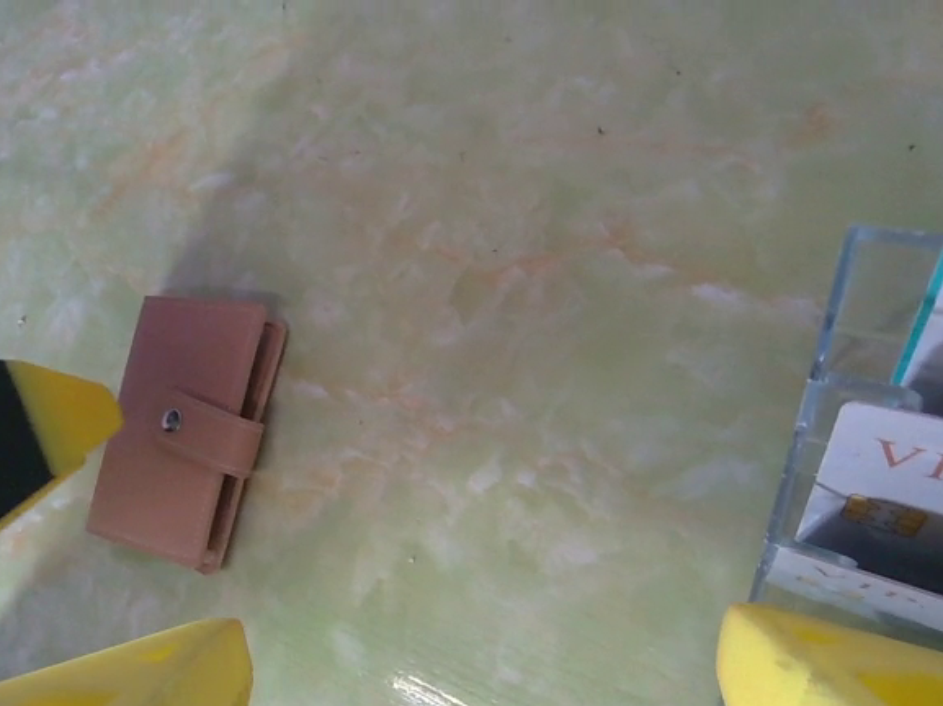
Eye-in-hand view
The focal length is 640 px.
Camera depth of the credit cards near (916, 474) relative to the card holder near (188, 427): closer.
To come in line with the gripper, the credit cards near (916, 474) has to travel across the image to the left.
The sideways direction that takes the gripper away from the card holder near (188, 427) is right.
